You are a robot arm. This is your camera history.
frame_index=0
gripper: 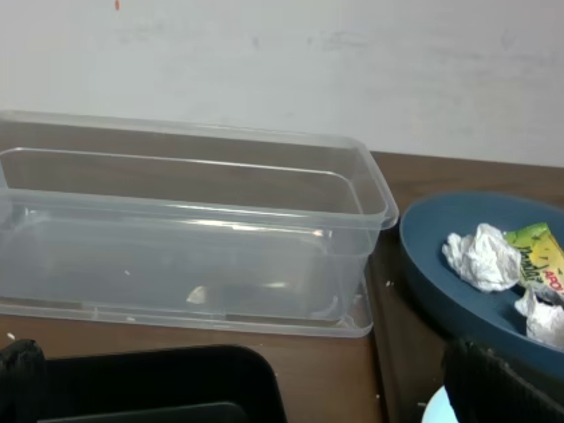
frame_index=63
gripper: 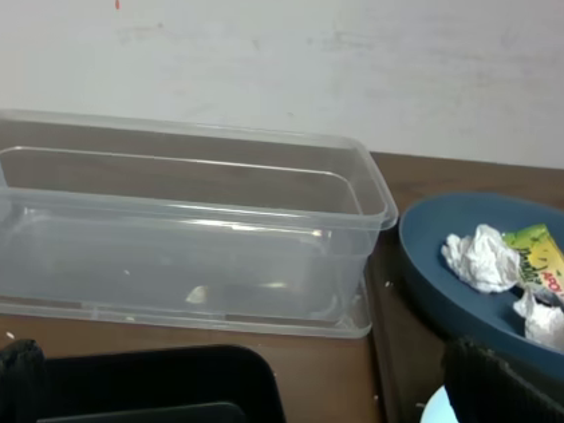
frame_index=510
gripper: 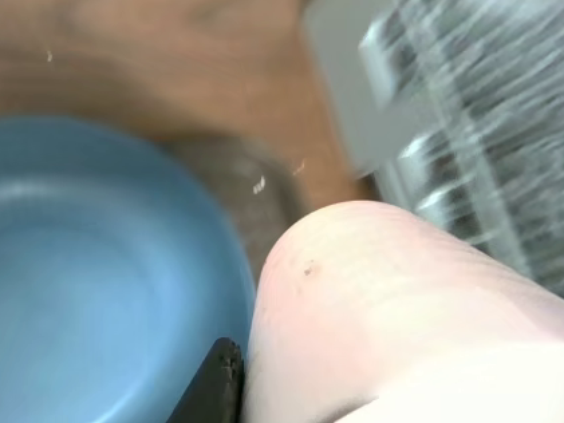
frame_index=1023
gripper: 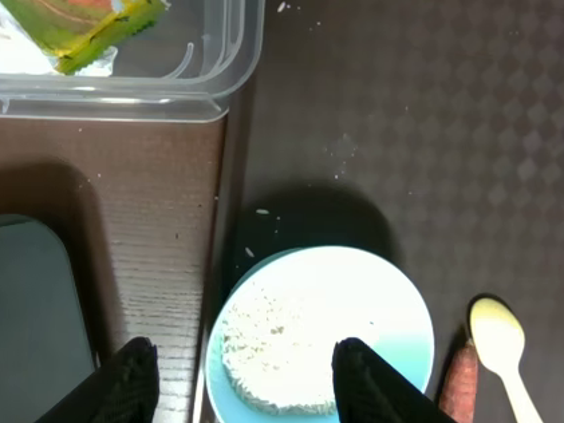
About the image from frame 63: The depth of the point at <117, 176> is 38.9 centimeters.
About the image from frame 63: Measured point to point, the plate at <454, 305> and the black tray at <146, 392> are 20.2 centimeters apart.
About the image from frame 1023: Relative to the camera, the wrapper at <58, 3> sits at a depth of 17.2 centimeters.
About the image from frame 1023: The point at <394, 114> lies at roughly 26.2 centimeters from the camera.
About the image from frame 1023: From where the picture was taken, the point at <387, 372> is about 7.9 centimeters away.
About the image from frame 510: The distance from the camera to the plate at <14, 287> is 22.1 centimeters.
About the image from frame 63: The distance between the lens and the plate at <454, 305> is 29.6 centimeters.
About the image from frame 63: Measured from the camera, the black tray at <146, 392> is 24.5 centimeters away.
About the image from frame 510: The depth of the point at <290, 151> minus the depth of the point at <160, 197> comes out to 10.8 centimeters.
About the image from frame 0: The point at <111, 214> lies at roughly 26.5 centimeters from the camera.
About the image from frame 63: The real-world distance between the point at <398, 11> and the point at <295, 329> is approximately 41.4 centimeters.
